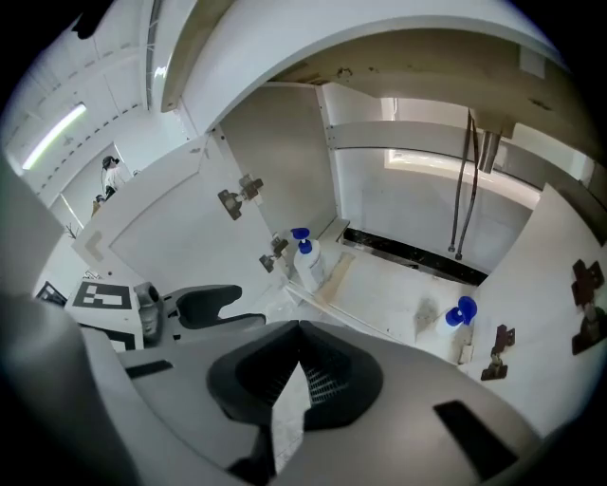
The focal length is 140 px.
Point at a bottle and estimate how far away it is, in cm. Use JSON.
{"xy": [308, 262], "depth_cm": 33.0}
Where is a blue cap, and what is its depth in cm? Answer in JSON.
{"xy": [300, 233], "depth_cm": 30.5}
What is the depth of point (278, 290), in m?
0.45
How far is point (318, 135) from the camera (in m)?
0.39
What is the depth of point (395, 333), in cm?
27.8
